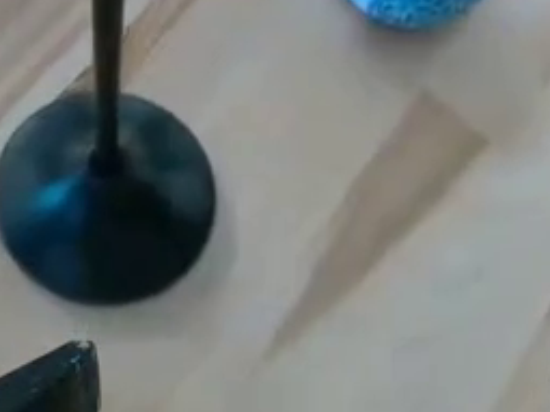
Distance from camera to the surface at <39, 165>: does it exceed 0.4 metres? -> No.
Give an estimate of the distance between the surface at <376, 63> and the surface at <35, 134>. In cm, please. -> It's about 12.6 centimetres.
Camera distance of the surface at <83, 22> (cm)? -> Its depth is about 24.2 centimetres.
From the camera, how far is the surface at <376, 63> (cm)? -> It's 26.5 centimetres away.
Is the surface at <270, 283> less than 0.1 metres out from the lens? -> No.
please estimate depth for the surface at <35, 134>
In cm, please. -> Depth: 21.3 centimetres.
